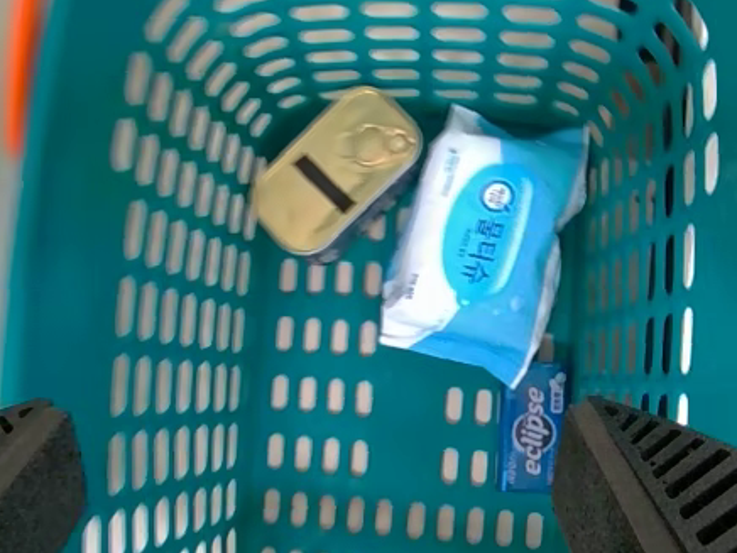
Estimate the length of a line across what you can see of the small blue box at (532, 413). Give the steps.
Physical size ~ 7.3 cm
Edge pixels: (530, 490), (535, 362)
Apparent size = sqrt((535 - 530)**2 + (490 - 362)**2) = 128 px
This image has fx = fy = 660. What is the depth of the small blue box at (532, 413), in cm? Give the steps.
Depth = focal length * physical size / apparent size = 660 * 7.3 / 128 = 37.6 cm
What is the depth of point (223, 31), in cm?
32.2
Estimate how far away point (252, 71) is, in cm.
35.8
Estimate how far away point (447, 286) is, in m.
0.364
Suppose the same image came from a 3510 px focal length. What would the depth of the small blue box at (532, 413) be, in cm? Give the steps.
Depth = focal length * physical size / apparent size = 3510 * 7.3 / 128 = 200.2 cm
